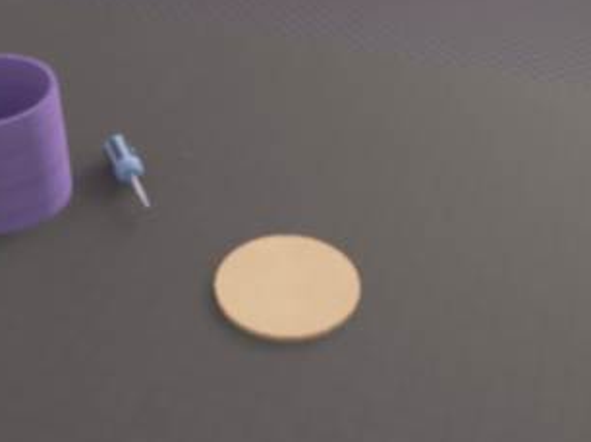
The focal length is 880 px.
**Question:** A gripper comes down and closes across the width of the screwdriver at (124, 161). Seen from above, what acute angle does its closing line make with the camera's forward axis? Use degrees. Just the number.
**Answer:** 65

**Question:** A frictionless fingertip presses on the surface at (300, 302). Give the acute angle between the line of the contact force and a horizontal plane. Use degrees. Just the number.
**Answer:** 90

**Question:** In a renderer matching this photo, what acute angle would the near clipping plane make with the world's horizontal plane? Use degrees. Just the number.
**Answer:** 50

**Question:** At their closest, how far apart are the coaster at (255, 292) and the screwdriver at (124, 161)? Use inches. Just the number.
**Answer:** 2.7

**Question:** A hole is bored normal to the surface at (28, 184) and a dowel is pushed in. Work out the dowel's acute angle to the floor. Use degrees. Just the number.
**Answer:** 1

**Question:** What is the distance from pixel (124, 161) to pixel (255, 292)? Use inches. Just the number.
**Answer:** 5.8

